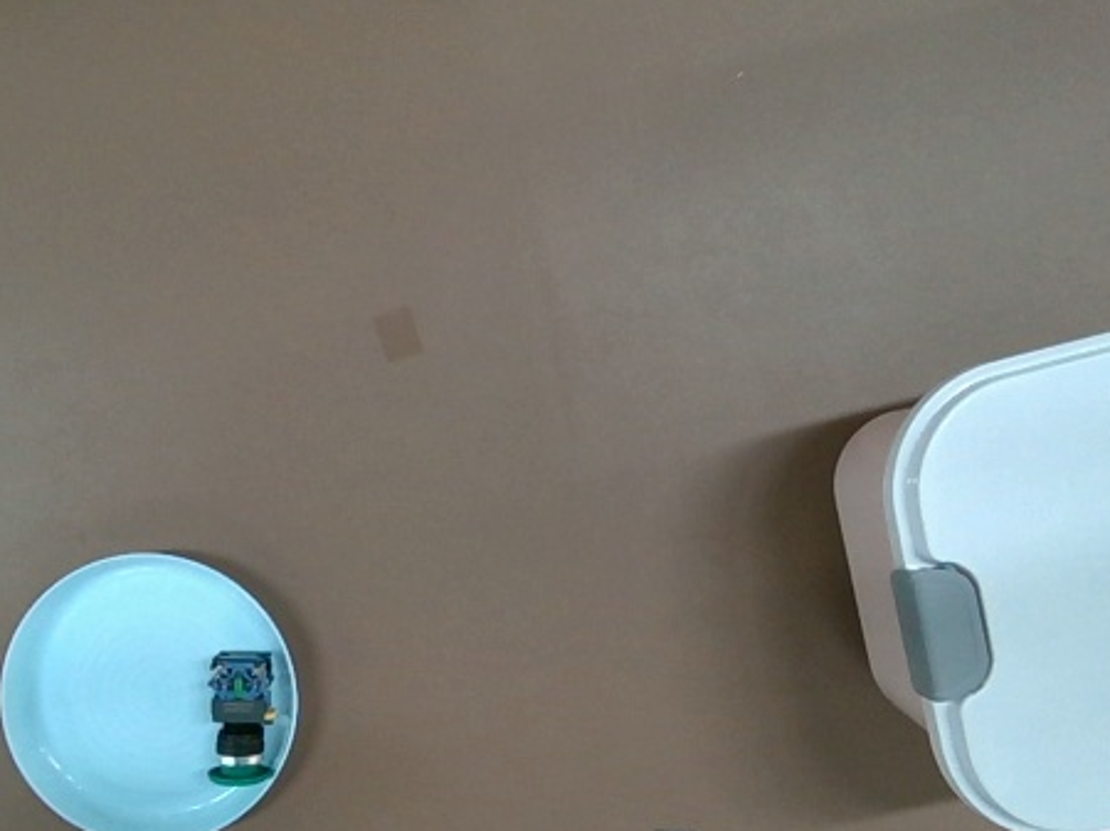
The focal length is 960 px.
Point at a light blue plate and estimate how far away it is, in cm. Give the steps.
Pixel: (107, 701)
Edges: (1, 700), (297, 700)
Size in pixels = 297 - 1 = 296 px
Actual size ≈ 18.3 cm
Depth = focal length · actual size / size in pixels = 960 · 18.3 / 296 = 59.4 cm
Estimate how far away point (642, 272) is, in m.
0.593
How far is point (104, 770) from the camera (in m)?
0.603
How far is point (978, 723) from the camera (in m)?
0.450
